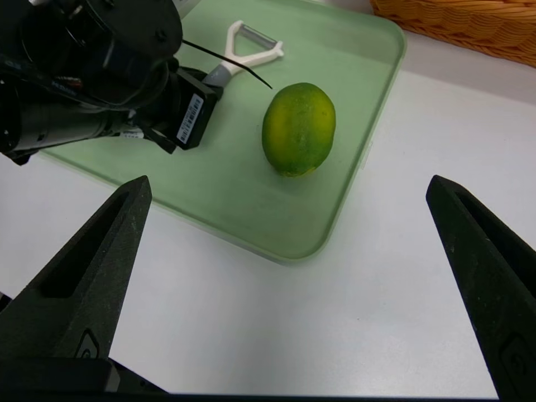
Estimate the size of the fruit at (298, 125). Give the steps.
True span ≈ 8.0 cm
Endpoints: (298, 83), (298, 176)
Span in pixels = 176 - 83 = 93 px
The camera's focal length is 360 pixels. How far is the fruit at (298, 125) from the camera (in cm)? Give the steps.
Depth = focal length · true span / span in pixels = 360 · 8.0 / 93 = 31.0 cm
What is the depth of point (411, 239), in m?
0.317
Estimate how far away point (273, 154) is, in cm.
30.5
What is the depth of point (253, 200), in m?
0.348
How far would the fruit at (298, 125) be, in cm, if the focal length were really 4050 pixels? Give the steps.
Depth = focal length · true span / span in pixels = 4050 · 8.0 / 93 = 348.4 cm
